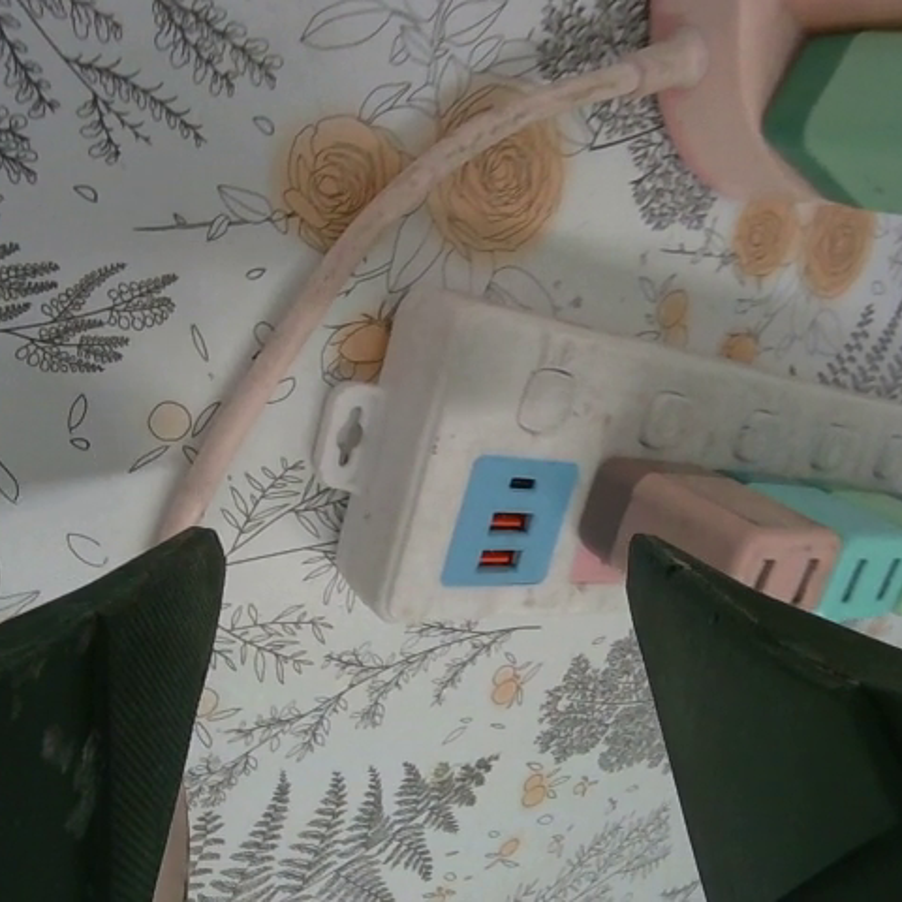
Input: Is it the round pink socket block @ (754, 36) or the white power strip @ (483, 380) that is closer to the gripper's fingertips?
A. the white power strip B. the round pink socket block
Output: A.
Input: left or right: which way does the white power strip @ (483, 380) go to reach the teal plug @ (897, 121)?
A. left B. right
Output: B.
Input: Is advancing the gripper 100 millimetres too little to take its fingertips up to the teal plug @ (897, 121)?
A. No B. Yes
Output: A.
